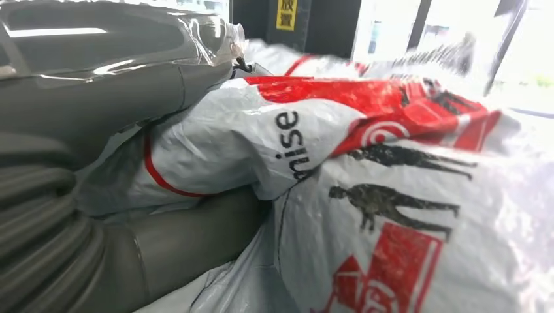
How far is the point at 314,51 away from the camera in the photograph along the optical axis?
0.350 meters
